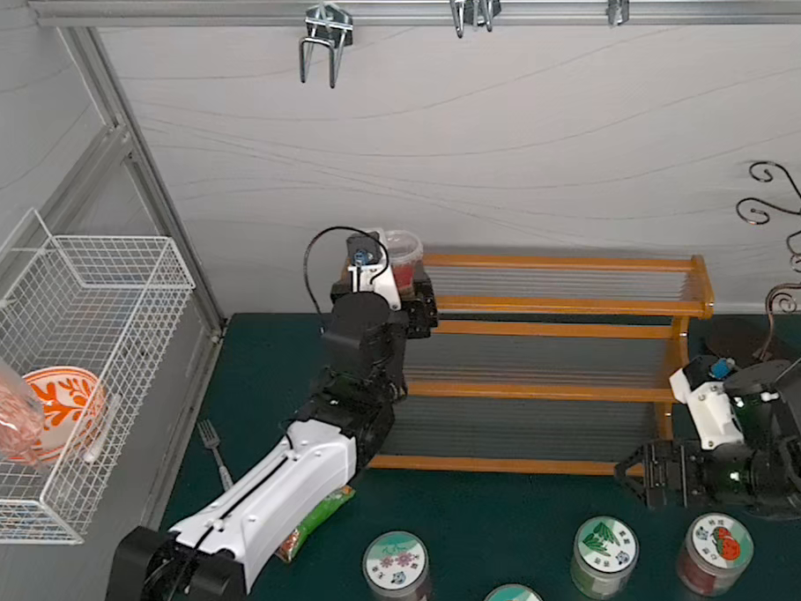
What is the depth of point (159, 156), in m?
1.016
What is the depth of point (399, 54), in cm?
87.8
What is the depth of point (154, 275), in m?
0.735
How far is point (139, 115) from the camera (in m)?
0.966
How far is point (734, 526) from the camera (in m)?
0.873
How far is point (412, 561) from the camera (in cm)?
83.6
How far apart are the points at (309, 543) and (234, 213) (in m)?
0.575
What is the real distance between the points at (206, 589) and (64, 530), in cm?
24.7
